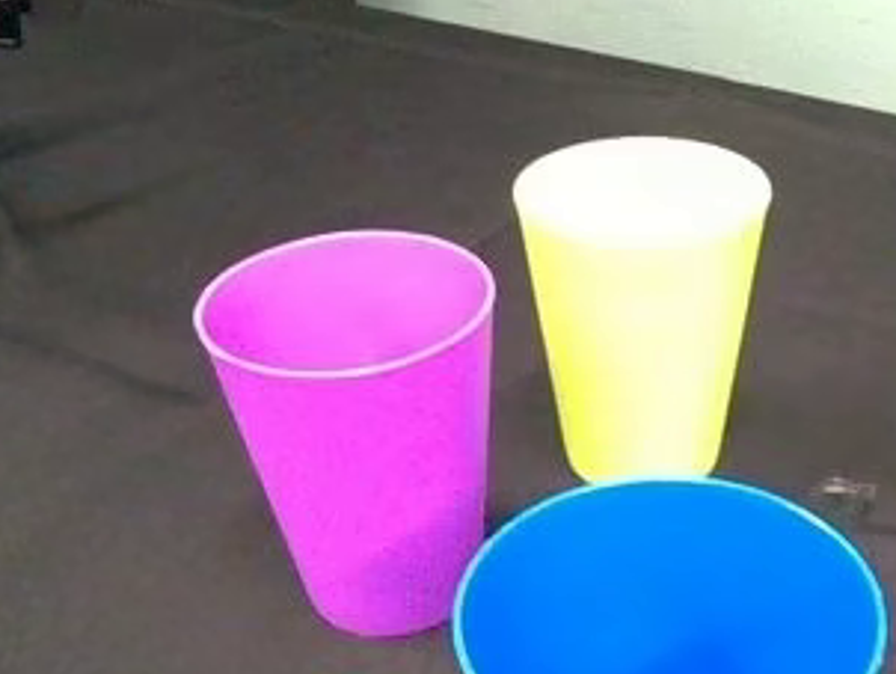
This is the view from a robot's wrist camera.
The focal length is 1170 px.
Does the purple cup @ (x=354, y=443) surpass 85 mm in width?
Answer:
No.
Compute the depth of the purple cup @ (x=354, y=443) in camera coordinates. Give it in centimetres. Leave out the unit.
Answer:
23.7
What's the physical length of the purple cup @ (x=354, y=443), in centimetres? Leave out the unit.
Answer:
9.4
